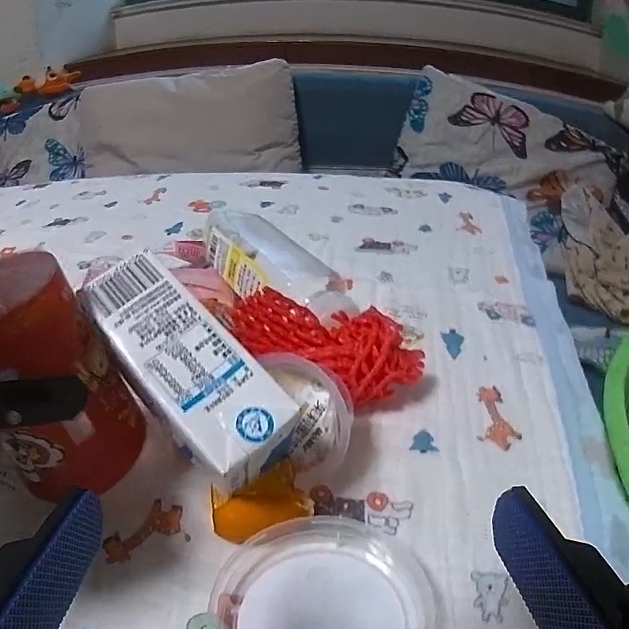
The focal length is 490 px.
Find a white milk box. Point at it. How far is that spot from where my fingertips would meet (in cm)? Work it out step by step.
Where the fingertips would meet: pixel (301, 488), depth ≈ 12.9 cm
White milk box: pixel (191, 358), depth ≈ 19.2 cm
Forward = object depth − fingertip depth = 19.2 − 12.9 = 6.3 cm
Right of the fingertips ≈ -4.3 cm
Down from the fingertips ≈ -3.5 cm
Distance = √(forward² + right² + down²) = √(6.3² + (-4.3)² + (-3.5)²) = 8.4 cm
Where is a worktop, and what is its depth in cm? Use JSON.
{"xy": [452, 270], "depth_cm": 41.7}
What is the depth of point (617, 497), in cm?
22.4
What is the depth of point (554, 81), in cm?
124.1
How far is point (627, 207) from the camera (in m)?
1.039
